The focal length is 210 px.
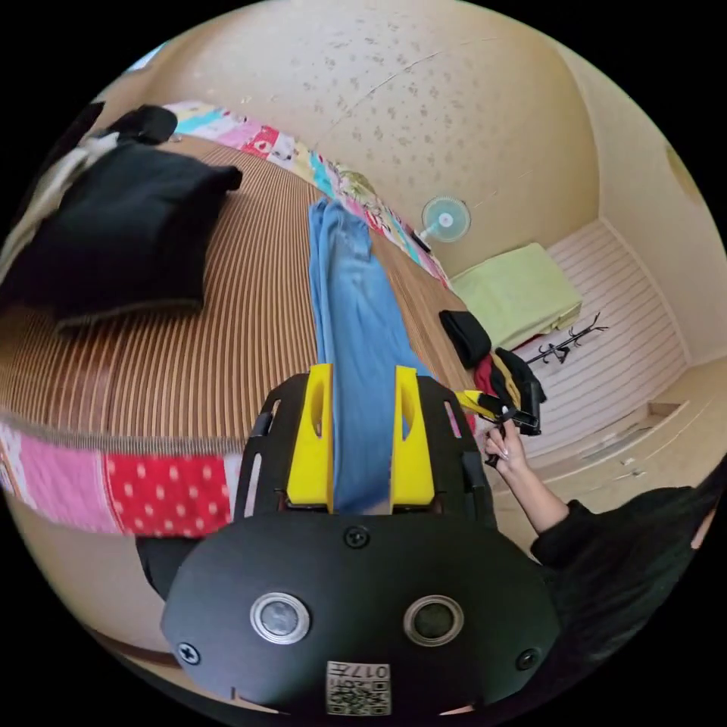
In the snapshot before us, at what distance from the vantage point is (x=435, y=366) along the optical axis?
2.067 ft

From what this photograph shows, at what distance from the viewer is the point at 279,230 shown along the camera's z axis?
378mm

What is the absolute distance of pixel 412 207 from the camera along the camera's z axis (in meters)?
1.422

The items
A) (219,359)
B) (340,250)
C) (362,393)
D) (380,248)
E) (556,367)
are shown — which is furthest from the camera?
(556,367)

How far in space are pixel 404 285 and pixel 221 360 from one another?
2.271ft

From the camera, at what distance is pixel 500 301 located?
6.456ft

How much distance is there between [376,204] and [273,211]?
38.65 inches

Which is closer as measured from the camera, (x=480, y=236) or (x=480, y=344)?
(x=480, y=344)

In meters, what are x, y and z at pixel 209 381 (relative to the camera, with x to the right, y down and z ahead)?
(-0.166, 0.010, 0.189)

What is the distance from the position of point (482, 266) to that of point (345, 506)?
2644mm

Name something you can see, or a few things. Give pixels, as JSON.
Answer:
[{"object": "black cushion", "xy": [121, 235]}, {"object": "blue jeans", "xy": [355, 303]}]

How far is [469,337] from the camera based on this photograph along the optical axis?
2.828 feet

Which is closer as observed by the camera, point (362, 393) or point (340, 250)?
point (362, 393)

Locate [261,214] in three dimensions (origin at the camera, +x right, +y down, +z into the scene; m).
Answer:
(-0.231, -0.343, 0.358)

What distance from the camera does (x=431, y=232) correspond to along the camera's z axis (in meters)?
1.413

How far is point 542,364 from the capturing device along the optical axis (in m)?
2.013

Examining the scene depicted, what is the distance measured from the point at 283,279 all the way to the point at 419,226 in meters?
1.794

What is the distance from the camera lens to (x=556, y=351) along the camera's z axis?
6.146 feet
